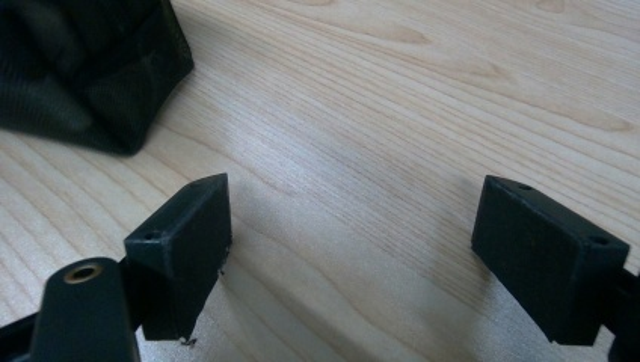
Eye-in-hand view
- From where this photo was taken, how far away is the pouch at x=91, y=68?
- about 91 mm
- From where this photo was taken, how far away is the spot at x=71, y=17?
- about 82 mm
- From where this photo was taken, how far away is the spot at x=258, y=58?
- about 141 mm
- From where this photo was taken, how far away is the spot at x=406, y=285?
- about 95 mm
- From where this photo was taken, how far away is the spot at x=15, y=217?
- about 106 mm
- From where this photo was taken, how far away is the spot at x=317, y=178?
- about 112 mm
